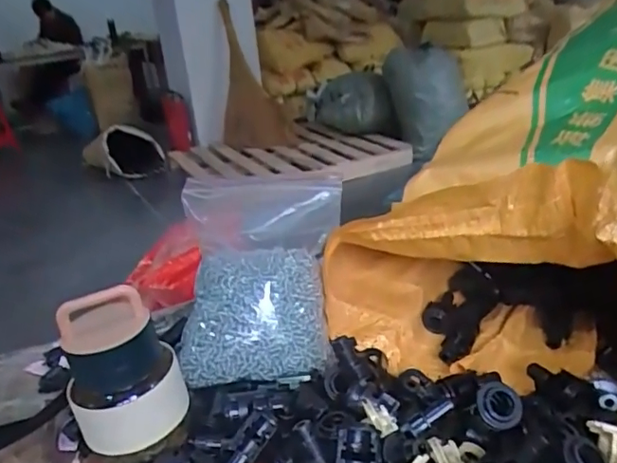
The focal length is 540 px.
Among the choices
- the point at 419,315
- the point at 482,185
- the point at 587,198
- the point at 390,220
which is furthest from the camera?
the point at 419,315

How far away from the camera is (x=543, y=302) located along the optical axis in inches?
20.96

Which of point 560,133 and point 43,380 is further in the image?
point 560,133

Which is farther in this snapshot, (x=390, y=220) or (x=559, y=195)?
(x=390, y=220)

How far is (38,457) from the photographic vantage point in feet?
1.328

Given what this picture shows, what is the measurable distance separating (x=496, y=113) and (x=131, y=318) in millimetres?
471

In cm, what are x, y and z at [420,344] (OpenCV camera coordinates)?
(10.5, 10.7, 50.7)

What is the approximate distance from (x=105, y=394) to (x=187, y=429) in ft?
0.234

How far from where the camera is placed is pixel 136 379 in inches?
14.93

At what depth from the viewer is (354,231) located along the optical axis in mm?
482

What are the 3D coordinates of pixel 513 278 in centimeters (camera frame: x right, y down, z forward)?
(21.3, 4.9, 55.9)

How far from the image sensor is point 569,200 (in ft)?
1.261

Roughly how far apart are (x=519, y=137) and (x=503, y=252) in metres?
0.193

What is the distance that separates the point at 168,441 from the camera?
0.392 meters

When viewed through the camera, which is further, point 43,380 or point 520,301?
point 520,301

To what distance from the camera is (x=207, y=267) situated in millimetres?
482

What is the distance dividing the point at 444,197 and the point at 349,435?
19.7cm

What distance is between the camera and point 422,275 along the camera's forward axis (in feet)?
1.860

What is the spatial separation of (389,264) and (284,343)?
0.178 meters

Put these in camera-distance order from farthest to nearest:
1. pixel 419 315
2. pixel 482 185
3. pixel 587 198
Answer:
pixel 419 315 > pixel 482 185 > pixel 587 198

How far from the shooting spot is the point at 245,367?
44.8cm

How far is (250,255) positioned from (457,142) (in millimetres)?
299

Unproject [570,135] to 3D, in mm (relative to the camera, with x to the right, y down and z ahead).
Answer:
(265, -97, 543)
